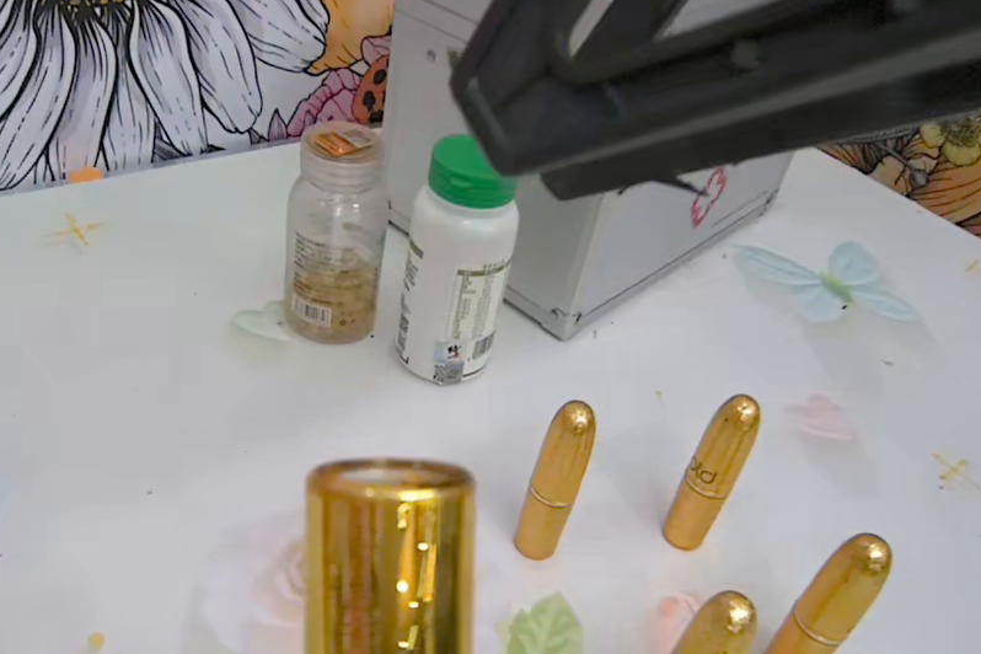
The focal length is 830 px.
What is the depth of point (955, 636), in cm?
35.1
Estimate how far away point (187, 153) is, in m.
0.61
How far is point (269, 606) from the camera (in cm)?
32.5
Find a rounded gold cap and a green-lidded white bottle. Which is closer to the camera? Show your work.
Rounded gold cap: at (393, 512), depth ≈ 7.5 cm
Green-lidded white bottle: at (467, 220), depth ≈ 37.3 cm
Comparison: 7.5 < 37.3
Closer: rounded gold cap
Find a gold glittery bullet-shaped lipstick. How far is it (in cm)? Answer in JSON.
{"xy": [557, 476], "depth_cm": 32.6}
